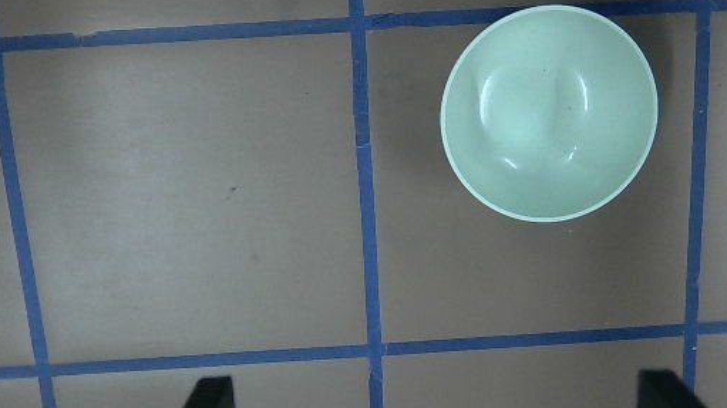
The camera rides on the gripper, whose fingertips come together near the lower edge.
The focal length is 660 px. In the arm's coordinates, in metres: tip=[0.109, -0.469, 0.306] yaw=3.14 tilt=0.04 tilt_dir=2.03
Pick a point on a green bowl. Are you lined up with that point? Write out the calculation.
Green bowl: pixel (548, 111)
Spot straight below the gripper: (394, 176)
Error right in the picture: about 0.109 m
Error up in the picture: about 0.044 m
Picture right, in the arm's axes = (cos(yaw), sin(yaw)) = (cos(3.14), sin(3.14)) = (-1.000, 0.002)
Picture up, in the arm's axes = (-sin(yaw), cos(yaw)) = (-0.002, -1.000)
Move = error right * picture right + error up * picture up = 0.109 * (-1.000, 0.002) + 0.044 * (-0.002, -1.000) = (-0.109, -0.044) m
Goal = tip + move = (0.109, -0.469) + (-0.109, -0.044) = (0.000, -0.513) m
Distance to move = sqrt((-0.109)^2 + (-0.044)^2) = 0.118 m
Lined up (within 0.02 m)? 0.118 >= 0.02, so no
